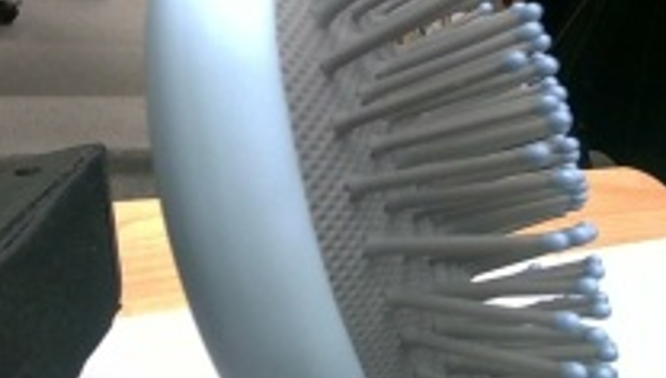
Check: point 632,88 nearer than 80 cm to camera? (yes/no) No
